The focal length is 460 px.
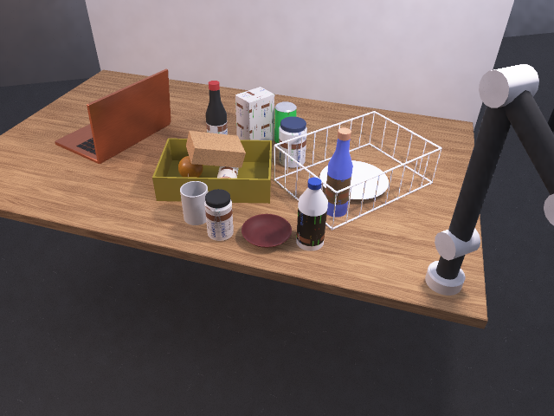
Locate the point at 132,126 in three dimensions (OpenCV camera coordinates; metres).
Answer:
(-0.439, -0.245, 1.407)

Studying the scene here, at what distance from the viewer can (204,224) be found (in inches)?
45.58

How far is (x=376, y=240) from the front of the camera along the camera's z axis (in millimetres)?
1120

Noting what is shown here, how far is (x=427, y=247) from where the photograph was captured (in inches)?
43.45

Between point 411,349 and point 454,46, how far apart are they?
3.434 ft

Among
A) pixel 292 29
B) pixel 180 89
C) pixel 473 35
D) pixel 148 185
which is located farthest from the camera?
pixel 180 89

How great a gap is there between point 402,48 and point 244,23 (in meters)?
0.550

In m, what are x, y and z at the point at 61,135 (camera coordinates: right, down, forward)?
(-0.690, -0.232, 1.491)

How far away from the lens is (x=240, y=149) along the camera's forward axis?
1244 millimetres

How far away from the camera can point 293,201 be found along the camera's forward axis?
1237mm

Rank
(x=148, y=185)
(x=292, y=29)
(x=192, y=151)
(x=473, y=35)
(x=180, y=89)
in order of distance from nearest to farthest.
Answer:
(x=192, y=151), (x=148, y=185), (x=473, y=35), (x=292, y=29), (x=180, y=89)

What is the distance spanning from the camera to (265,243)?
3.602ft

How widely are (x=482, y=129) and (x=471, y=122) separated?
0.903 meters

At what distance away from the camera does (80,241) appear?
6.890ft

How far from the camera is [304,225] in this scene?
1.047 meters

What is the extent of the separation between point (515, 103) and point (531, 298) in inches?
56.38

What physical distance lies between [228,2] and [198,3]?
0.112 meters

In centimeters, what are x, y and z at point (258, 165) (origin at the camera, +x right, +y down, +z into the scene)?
(-5.5, -12.3, 136.4)

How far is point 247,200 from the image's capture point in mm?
1223

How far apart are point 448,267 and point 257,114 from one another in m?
0.717

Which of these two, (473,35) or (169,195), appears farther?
(473,35)

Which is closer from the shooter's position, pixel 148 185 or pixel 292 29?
pixel 148 185
